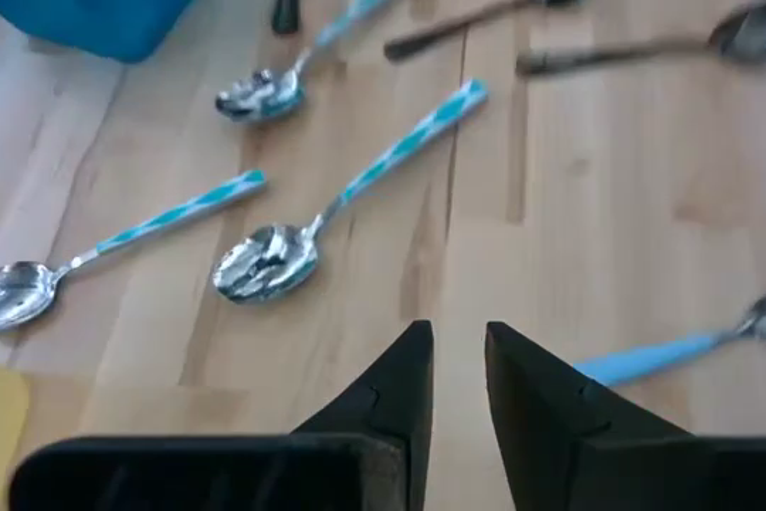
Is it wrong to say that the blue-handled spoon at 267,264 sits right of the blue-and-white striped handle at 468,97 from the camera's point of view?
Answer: yes
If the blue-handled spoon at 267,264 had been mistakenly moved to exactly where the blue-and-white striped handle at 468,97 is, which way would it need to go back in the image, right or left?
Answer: left
